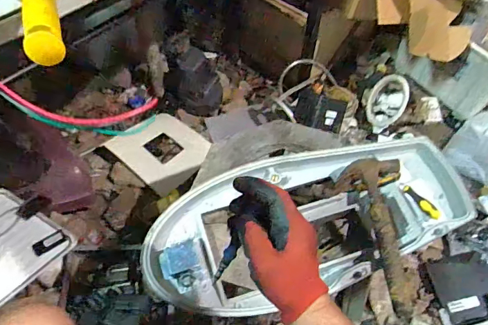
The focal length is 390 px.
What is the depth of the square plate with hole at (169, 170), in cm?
122.3
